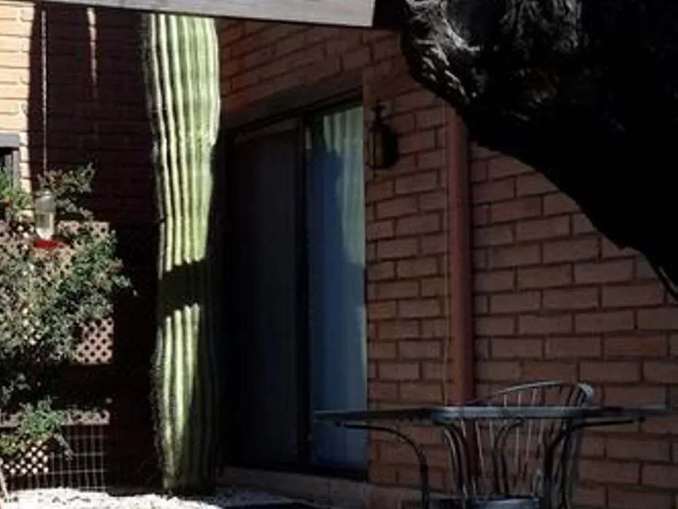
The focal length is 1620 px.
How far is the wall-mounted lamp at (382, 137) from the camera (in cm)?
813.3
